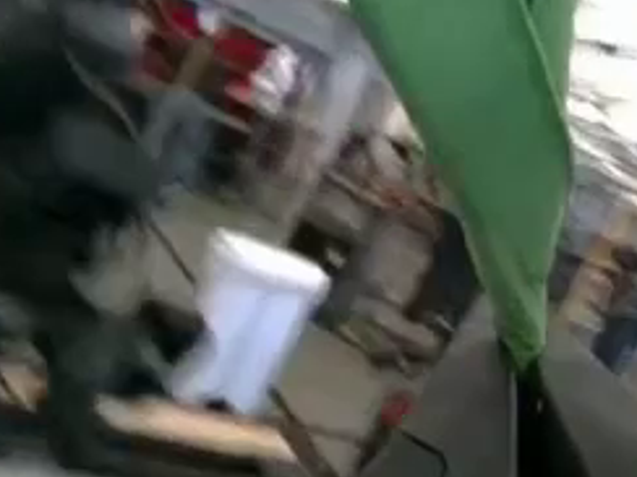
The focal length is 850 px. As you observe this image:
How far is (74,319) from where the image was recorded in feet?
1.332

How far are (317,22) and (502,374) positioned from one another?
5263 millimetres

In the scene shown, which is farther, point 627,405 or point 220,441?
point 220,441

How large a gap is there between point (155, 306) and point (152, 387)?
0.050 m

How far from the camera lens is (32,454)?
680 millimetres

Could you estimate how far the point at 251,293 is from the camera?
3323 mm

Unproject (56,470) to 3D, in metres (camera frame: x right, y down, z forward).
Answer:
(-0.197, 0.178, 0.680)

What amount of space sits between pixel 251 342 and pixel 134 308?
300.0cm

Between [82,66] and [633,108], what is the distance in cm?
460.8

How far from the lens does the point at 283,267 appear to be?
3.464 metres

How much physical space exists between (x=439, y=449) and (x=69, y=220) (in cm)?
35.5

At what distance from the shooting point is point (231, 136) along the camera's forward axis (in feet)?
17.425

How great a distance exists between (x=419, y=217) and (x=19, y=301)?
484.2 centimetres

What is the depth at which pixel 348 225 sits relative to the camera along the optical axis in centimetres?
525.1

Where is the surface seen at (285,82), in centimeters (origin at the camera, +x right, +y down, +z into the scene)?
(-18.1, -96.4, 523.8)

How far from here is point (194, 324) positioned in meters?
0.438

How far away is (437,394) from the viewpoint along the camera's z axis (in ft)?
0.267

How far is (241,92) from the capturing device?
5.278 m

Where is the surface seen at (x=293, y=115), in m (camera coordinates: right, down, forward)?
(-0.133, -0.757, 5.251)
